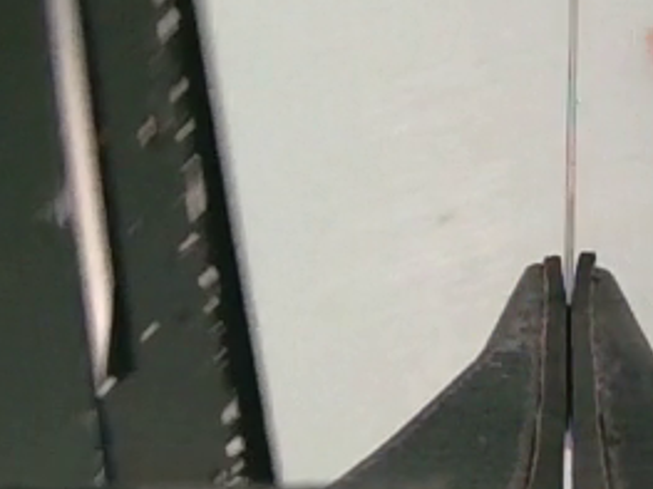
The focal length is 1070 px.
In this image, the depth of the surface at (x=507, y=31) is roughly 39.7cm.
The surface at (x=187, y=465) is at a depth of 44.3cm.
The real-world distance between the surface at (x=170, y=55) and the surface at (x=187, y=465) is approximately 16.7cm.
distance from the surface at (x=21, y=316) to the surface at (x=311, y=321) is roughly 13.5cm
The z-distance from the camera to the surface at (x=311, y=321) is 42.5cm.
